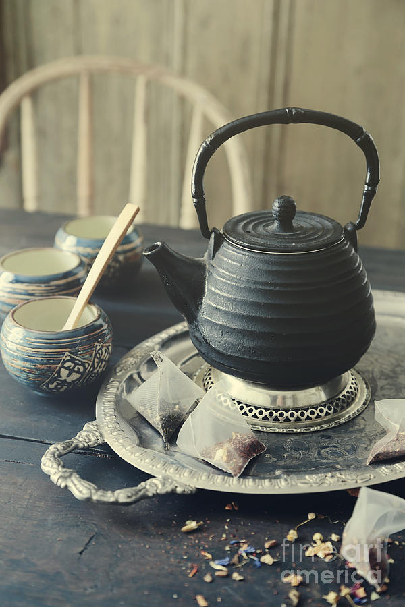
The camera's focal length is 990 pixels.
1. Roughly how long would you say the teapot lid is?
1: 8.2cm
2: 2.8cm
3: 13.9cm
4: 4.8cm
1
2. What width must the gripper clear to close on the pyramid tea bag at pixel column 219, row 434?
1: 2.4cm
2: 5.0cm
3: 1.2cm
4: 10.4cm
2
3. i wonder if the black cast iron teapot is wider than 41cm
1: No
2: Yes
1
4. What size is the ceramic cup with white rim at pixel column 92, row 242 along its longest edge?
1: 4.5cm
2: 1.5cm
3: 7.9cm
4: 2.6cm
3
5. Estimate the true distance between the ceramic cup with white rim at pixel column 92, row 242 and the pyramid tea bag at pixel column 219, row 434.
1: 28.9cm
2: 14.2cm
1
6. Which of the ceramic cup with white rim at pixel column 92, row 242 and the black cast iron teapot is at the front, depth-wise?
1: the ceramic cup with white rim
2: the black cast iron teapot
2
